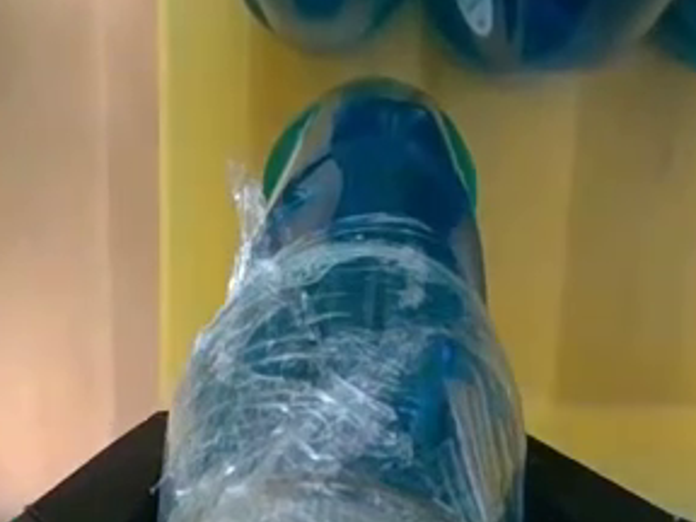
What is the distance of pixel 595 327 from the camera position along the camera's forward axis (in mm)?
234

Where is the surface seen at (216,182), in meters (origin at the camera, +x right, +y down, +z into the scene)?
(-0.039, -0.023, 0.230)

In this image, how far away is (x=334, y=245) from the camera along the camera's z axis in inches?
3.40

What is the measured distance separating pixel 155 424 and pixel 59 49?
16.5 centimetres

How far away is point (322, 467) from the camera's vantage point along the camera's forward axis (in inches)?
2.62

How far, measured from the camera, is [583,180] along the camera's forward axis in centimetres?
22.9

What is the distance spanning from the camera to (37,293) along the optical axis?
9.32 inches

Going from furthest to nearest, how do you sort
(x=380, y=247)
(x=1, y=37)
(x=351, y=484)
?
(x=1, y=37) > (x=380, y=247) > (x=351, y=484)

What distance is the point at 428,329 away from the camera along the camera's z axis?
78 mm

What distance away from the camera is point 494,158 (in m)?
0.23

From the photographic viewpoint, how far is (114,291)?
236mm

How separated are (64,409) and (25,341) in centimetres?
2.5

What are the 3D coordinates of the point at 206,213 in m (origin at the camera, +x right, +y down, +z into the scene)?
(-0.042, -0.014, 0.232)

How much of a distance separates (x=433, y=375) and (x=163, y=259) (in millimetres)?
173

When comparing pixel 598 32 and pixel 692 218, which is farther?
pixel 692 218

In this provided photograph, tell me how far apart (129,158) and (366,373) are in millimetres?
176

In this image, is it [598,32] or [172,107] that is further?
[172,107]
